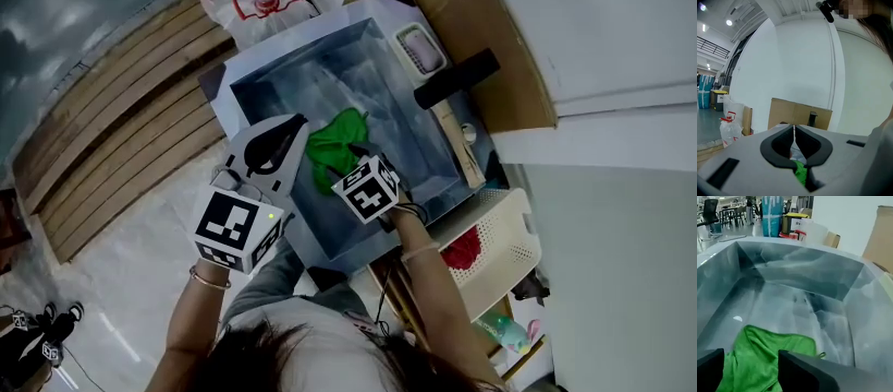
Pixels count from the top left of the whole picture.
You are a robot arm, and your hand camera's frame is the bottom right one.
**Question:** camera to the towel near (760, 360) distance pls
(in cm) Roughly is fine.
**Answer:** Close to 14 centimeters.

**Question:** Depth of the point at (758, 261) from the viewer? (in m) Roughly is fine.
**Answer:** Its depth is about 0.26 meters.

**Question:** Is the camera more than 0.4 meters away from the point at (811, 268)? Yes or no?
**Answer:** no

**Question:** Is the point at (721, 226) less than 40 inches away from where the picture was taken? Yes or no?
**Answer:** no

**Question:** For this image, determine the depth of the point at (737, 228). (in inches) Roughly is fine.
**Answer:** Roughly 107 inches.

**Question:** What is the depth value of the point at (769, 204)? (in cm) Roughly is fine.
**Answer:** About 165 centimeters.

